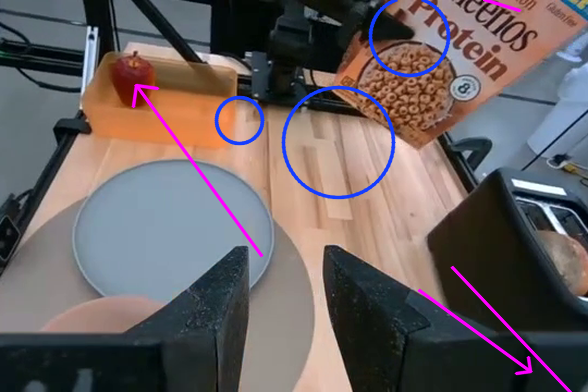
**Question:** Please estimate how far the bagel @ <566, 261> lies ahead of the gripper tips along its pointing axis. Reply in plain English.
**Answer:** Estimated 22.7 cm.

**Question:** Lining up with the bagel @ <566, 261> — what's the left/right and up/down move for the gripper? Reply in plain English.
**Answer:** I'd say 31.6 cm to the right and 13.6 cm down.

